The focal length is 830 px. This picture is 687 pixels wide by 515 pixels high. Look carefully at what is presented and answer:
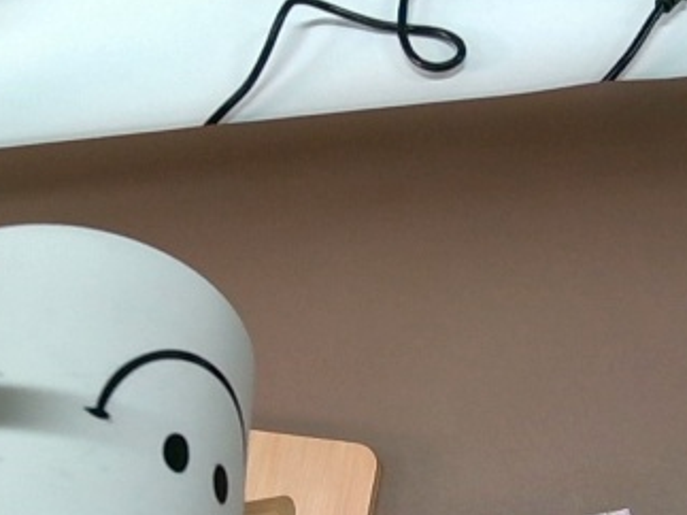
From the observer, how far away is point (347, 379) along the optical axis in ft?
1.535

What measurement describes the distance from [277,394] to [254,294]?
0.221 ft

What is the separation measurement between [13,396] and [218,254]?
0.366 m

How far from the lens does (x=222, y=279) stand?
519 mm

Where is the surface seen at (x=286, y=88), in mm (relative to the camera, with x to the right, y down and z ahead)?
(-37, -113, 587)

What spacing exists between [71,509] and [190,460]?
29 millimetres

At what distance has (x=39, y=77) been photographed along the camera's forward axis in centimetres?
64.2

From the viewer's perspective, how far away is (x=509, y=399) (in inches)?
17.34

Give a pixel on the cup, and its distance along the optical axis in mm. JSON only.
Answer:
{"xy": [24, 475], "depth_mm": 153}

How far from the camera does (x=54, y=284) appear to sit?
0.608ft

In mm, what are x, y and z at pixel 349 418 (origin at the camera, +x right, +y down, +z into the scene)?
(4, 90, 457)

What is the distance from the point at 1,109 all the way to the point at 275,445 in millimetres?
345

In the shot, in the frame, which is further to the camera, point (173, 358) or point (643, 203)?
point (643, 203)

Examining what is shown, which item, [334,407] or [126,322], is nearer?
[126,322]

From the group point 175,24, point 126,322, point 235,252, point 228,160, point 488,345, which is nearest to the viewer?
point 126,322

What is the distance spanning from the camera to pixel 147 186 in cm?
56.5

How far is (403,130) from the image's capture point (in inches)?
21.23

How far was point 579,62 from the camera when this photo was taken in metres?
0.545
